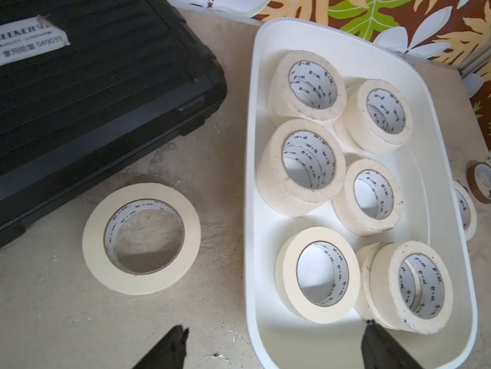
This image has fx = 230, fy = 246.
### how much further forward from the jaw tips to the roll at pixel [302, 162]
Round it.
32 centimeters ahead.

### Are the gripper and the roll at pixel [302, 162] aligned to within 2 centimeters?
No.

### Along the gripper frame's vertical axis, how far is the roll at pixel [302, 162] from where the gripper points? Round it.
It's 3 centimeters down.

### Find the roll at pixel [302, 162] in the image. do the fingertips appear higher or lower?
The fingertips are lower in the image.

